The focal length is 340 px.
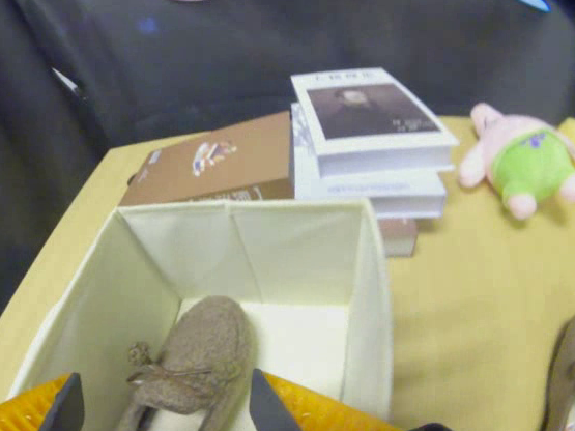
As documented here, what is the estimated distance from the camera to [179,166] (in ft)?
1.582

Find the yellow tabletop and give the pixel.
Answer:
(472, 310)

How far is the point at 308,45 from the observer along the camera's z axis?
25.82 inches

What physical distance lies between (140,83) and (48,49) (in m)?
0.270

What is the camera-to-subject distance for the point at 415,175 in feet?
1.208

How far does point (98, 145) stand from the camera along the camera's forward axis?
812 millimetres

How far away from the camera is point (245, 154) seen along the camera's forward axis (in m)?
0.443

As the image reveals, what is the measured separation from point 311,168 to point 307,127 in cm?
10.7

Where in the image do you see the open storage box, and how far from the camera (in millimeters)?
(375,321), 177 millimeters

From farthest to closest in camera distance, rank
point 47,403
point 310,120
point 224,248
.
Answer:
point 310,120 > point 224,248 > point 47,403

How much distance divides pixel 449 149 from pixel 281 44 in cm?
48.5

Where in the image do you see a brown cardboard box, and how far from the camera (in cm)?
(213, 165), 44.7 cm

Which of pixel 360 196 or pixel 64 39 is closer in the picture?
pixel 360 196

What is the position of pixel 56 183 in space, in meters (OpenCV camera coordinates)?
(-0.530, -0.101, 0.662)

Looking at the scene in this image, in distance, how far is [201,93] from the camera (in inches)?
29.91

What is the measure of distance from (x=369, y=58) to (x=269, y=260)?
0.617 meters

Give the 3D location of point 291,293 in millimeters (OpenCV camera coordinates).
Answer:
(6, 83, 315)

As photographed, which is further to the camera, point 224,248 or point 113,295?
point 224,248

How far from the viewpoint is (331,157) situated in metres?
0.361

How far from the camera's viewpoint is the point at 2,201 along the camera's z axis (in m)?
0.506

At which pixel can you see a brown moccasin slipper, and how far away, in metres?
(177, 402), 0.203 metres
